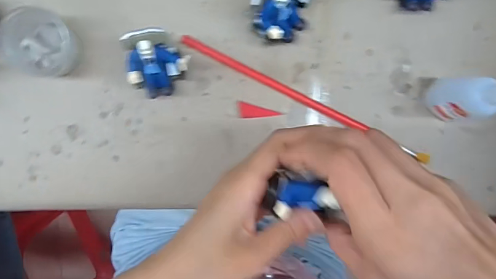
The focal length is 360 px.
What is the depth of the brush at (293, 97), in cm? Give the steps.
Opposite edges: (180, 37), (427, 162)
True size parallel to the image plane: about 26.2 cm
Apparent size = sqrt((427 - 180)^2 + (162 - 37)^2) = 277 px
Depth = focal length * true size / apparent size = 360 * 26.2 / 277 = 34.1 cm
